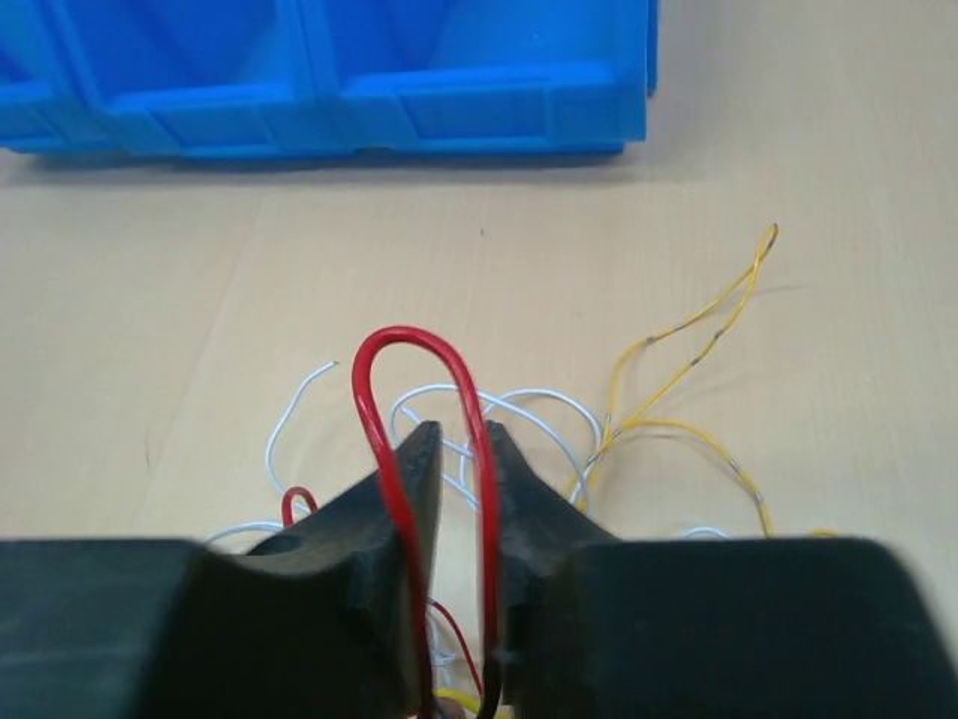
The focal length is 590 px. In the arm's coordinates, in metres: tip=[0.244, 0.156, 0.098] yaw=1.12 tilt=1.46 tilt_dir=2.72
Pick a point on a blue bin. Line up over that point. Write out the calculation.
Blue bin: at (527, 101)
Going straight down, the gripper lands at: (527, 532)
Error right in the image ≈ 0.021 m
Error up in the image ≈ 0.171 m
Image right, in the arm's axes = (cos(yaw), sin(yaw)) = (cos(1.12), sin(1.12)) = (0.436, 0.900)
Image up, in the arm's axes = (-sin(yaw), cos(yaw)) = (-0.900, 0.436)
Move = error right × image right + error up × image up = 0.021 × (0.436, 0.900) + 0.171 × (-0.900, 0.436) = (-0.145, 0.093) m
Target = tip + move = (0.244, 0.156) + (-0.145, 0.093) = (0.099, 0.249) m
Distance to move = √((-0.145)² + 0.093²) = 0.172 m
Lined up to begin with (within 0.02 m)? 0.172 ≥ 0.02, so no
